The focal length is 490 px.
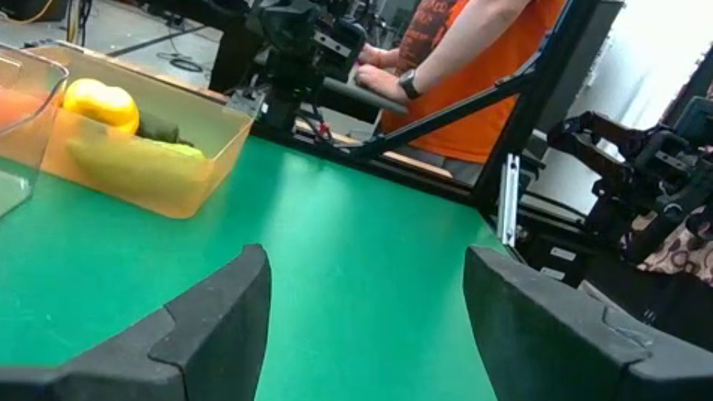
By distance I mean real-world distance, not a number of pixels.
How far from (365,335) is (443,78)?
0.713m

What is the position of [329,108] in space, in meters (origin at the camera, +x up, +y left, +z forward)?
(0.206, 0.061, 1.077)

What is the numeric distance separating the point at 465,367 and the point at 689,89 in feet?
10.131

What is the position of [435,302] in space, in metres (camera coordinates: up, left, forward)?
(-0.102, -0.078, 0.494)

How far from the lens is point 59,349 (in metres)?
0.274

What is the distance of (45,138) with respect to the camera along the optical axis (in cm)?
40.2

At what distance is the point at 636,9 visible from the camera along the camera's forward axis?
3.767 meters

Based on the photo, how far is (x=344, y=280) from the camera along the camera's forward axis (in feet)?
1.539

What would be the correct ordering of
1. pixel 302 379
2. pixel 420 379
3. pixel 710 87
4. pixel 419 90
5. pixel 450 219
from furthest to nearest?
pixel 710 87
pixel 419 90
pixel 450 219
pixel 420 379
pixel 302 379

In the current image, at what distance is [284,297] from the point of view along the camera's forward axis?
1.338 feet

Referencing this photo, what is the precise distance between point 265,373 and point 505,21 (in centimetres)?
83.3

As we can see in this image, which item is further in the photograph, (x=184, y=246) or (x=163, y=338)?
(x=184, y=246)

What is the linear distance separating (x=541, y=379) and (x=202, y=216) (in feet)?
1.423

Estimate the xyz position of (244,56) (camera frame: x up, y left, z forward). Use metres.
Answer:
(0.307, 0.239, 1.007)

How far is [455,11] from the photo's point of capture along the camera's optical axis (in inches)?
41.85

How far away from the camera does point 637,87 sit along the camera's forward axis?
371.5 cm

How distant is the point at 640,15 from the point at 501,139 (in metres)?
3.736

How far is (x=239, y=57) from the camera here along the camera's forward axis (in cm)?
101.1

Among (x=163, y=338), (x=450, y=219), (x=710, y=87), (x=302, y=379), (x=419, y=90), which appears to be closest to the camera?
(x=163, y=338)

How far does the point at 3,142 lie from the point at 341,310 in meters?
0.318

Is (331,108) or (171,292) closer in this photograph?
(171,292)

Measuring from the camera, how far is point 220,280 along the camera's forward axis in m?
0.085

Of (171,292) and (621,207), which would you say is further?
(621,207)
